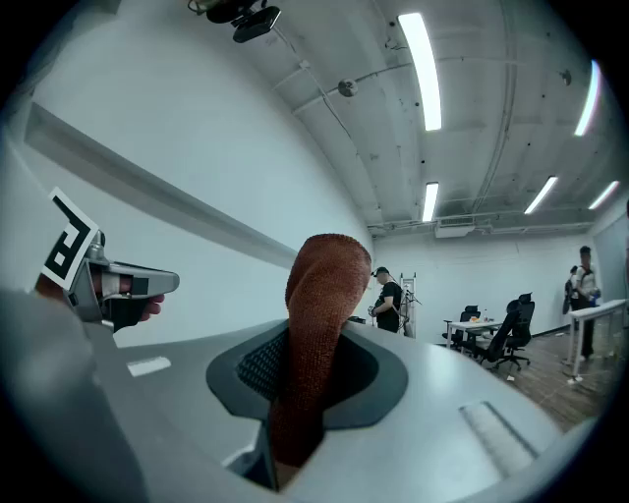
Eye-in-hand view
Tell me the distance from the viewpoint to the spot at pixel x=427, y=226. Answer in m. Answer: 3.411 meters
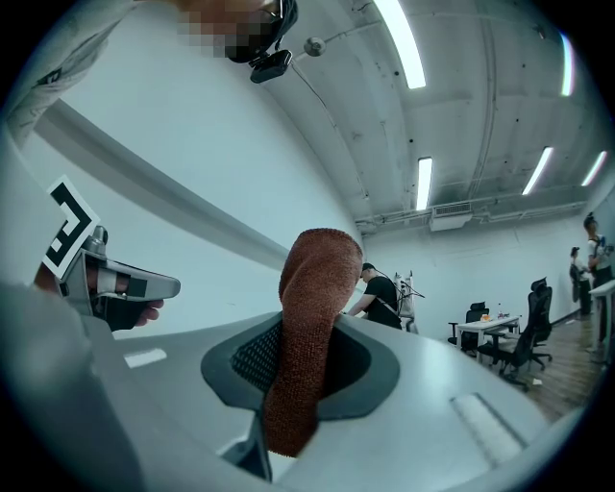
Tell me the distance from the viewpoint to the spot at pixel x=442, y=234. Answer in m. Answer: 2.752 meters
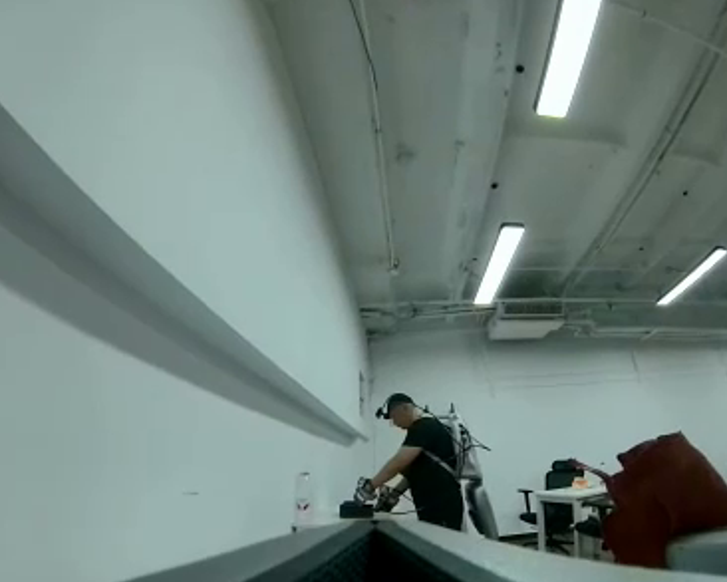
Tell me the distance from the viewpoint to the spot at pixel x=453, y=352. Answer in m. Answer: 4.076 meters
